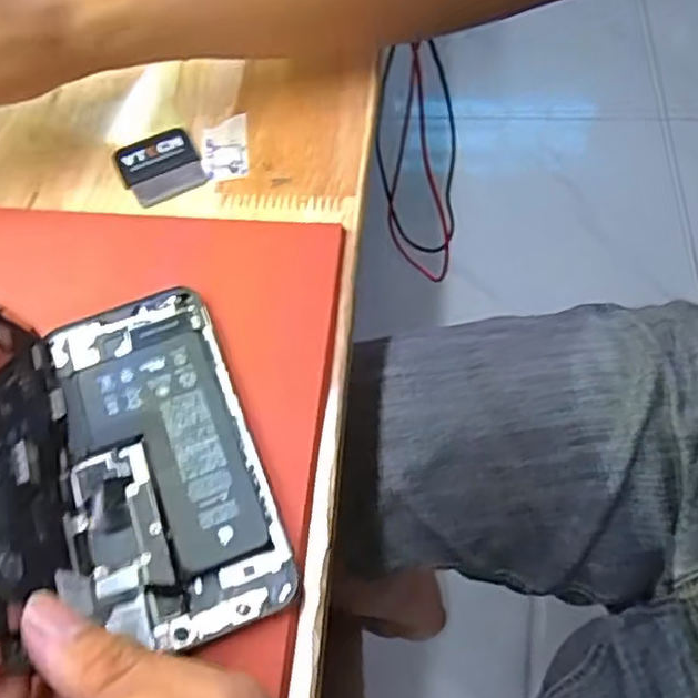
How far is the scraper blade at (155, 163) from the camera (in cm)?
36.9
